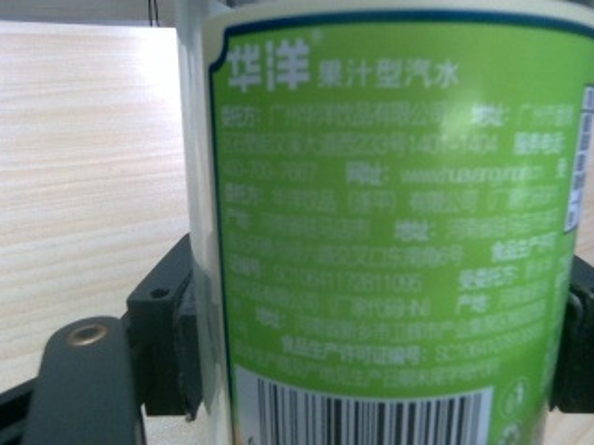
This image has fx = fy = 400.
the depth at point (279, 32)?
Approximately 1.8 inches.
Ranking point (117, 149) and point (336, 256) by distance from the camera, which comes out farther?
The more distant is point (117, 149).
Compute the depth of point (199, 368) in camera coordinates.
I'd estimate 3.1 inches.
What's the range from the camera to point (151, 349)?
Close to 2.9 inches.
Measure point (336, 256) to point (179, 427), straight line.
Best guess: 3.5 inches.
